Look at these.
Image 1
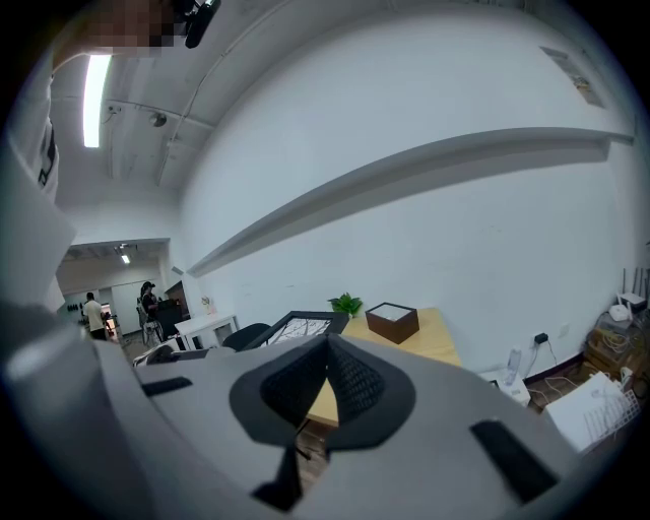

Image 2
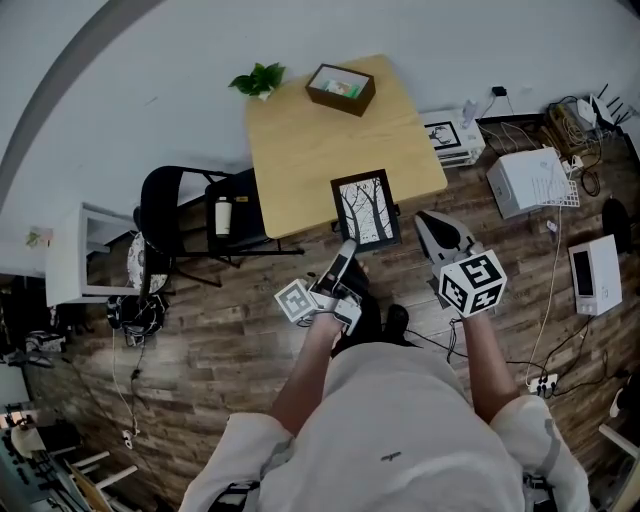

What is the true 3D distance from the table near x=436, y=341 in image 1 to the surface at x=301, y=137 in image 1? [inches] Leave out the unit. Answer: 51.2
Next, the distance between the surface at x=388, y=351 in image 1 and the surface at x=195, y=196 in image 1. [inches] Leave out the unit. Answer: 112.7
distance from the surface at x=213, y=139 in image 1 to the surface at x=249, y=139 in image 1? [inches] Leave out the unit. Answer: 47.1
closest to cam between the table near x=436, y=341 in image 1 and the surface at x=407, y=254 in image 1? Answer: table near x=436, y=341 in image 1
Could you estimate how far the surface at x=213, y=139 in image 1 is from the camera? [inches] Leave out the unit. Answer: 60.9
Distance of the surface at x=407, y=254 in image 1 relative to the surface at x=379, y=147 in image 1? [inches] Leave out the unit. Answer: 22.3
